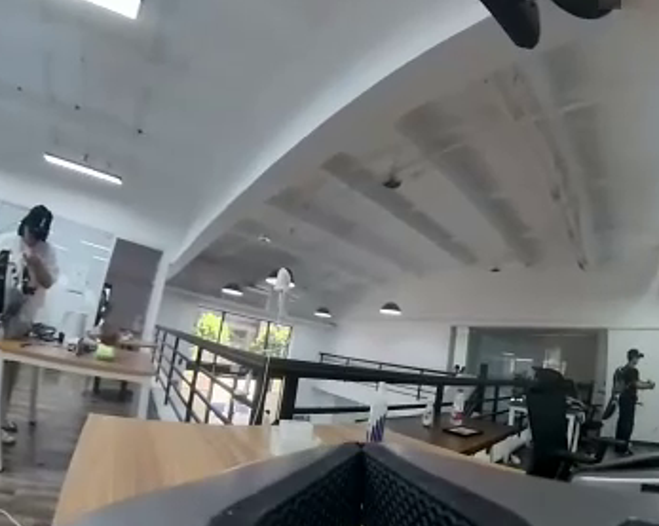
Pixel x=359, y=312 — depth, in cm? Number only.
684.5
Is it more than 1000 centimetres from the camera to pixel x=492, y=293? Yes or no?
No.
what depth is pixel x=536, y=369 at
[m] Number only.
1.489
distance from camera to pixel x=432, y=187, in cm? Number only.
398.6
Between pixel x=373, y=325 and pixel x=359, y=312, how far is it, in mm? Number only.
515
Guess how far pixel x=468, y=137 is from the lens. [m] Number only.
2.904
